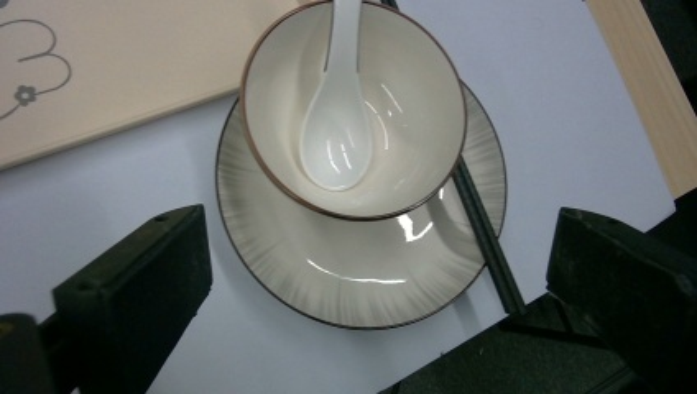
The camera is separated from the bowl seen at (411,105) by 21 centimeters.
The distance between the camera and the plate seen at (354,278) comes out to 23 centimeters.
The estimated depth of the white spoon seen at (337,140) from the camera is 21 centimeters.
